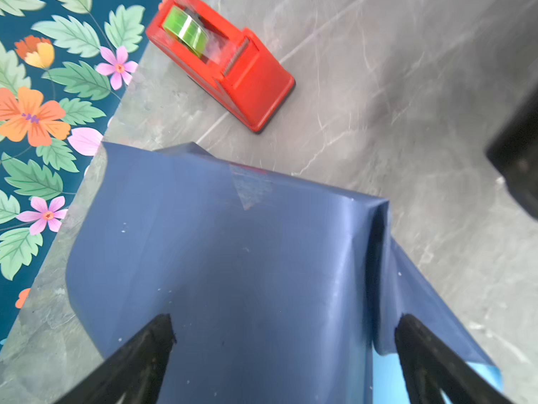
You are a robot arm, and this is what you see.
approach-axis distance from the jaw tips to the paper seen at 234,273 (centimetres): 2.9
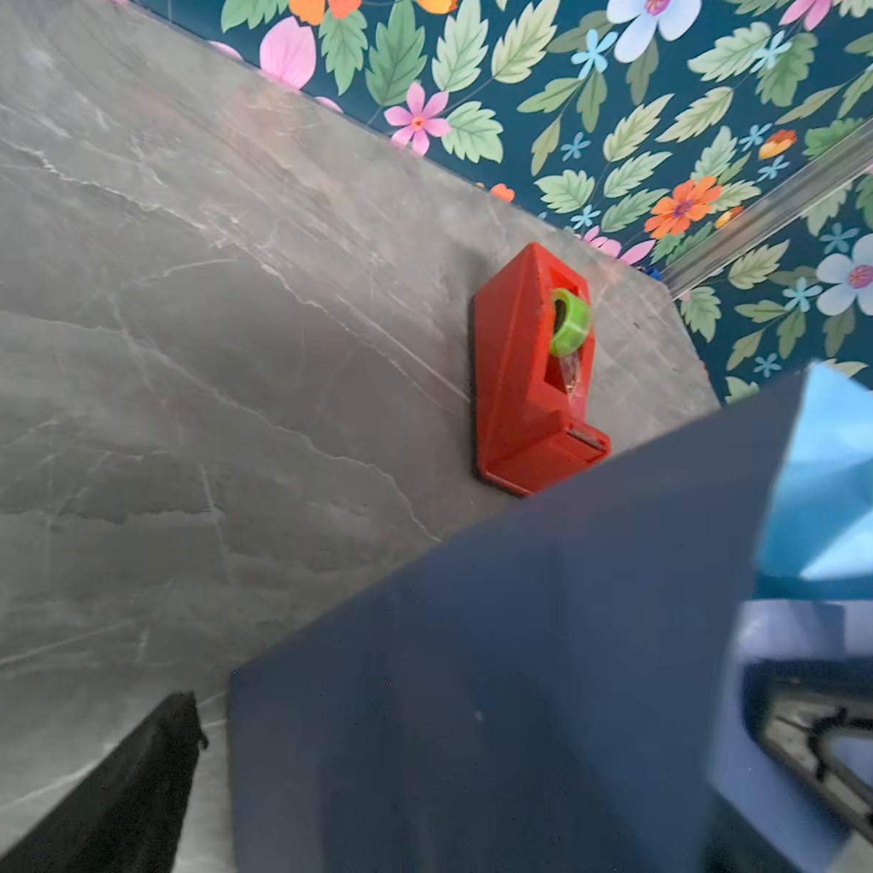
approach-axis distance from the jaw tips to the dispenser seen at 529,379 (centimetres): 22.0
